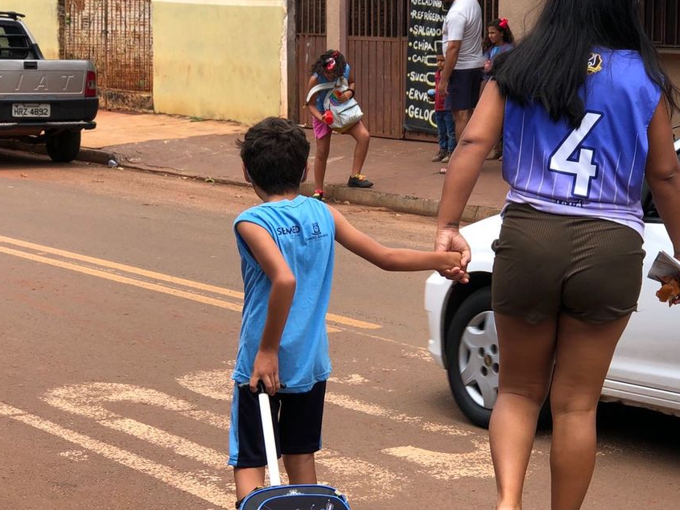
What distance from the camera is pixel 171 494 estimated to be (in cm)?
587

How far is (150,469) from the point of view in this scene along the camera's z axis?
6208 millimetres

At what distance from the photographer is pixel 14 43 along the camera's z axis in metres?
18.2

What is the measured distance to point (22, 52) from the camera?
18.1 m

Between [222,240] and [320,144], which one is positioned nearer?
[222,240]

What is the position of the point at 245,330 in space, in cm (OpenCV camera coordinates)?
(-28, 23, 444)

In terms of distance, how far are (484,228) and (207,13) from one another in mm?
15563

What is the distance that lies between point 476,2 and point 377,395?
920 cm

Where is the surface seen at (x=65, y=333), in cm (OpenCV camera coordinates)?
(-162, 46, 876)

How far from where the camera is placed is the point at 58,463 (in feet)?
20.7

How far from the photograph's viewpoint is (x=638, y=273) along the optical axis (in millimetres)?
4594

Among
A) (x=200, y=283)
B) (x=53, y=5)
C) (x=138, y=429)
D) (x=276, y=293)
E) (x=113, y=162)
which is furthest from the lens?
(x=53, y=5)

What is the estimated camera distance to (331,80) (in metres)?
14.6

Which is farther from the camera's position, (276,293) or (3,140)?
(3,140)

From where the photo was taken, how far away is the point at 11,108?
17196 mm

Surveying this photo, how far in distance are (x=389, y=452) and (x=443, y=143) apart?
1050 centimetres

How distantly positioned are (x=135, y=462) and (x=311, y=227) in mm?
2318

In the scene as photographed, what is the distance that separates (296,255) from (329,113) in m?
10.5

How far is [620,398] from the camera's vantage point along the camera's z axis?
615 cm

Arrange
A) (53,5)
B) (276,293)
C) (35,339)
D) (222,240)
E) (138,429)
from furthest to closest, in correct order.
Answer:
(53,5) → (222,240) → (35,339) → (138,429) → (276,293)

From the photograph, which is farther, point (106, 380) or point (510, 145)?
point (106, 380)

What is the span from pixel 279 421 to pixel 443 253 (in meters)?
0.72

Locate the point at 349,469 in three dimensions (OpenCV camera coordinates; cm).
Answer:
(4, 90, 616)
